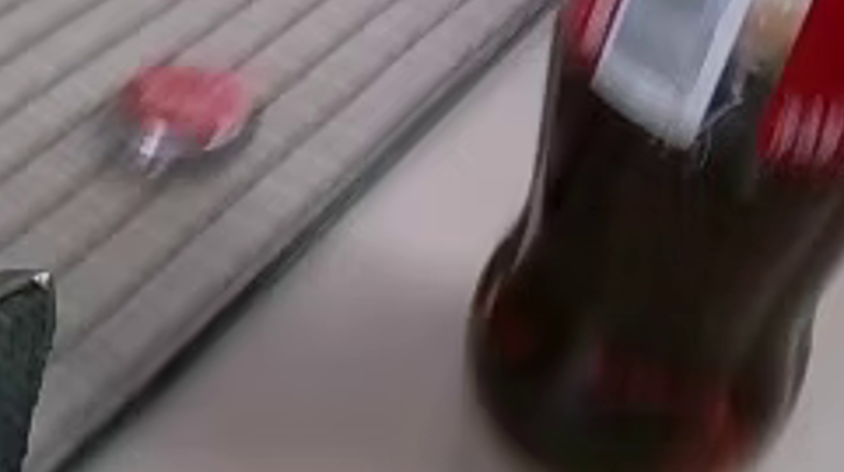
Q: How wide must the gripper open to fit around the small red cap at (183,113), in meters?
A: Something like 0.023 m.
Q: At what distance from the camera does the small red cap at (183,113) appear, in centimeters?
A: 26.9 cm from the camera.
